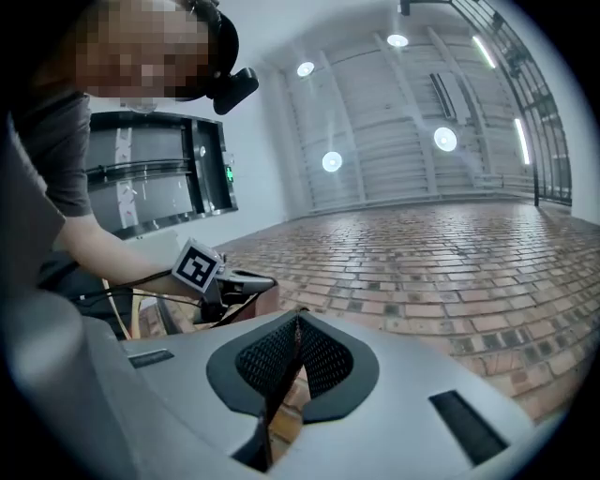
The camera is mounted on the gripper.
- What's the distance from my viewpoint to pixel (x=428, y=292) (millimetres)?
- I'd estimate 356 millimetres.
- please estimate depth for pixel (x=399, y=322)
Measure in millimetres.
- Its depth is about 303 millimetres.
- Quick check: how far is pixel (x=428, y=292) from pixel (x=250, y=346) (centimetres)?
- My estimate is 55.2 centimetres.
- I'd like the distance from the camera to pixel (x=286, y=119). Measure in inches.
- Pixel (x=286, y=119) sits about 151.5 inches away.
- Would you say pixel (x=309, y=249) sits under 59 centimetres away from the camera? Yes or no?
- no
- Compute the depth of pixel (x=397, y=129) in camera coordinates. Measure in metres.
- Looks like 2.856 metres.
